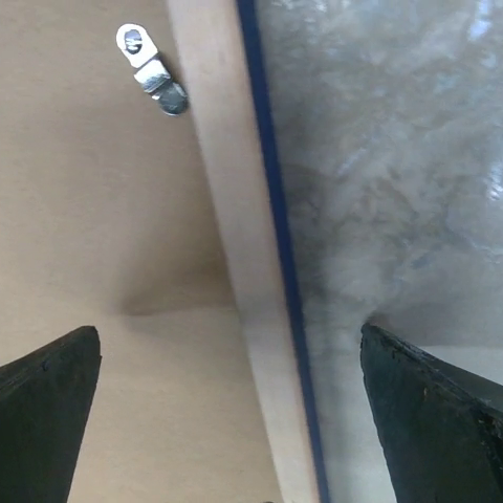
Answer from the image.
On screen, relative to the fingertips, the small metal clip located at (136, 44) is higher.
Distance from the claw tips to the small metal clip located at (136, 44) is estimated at 91mm.
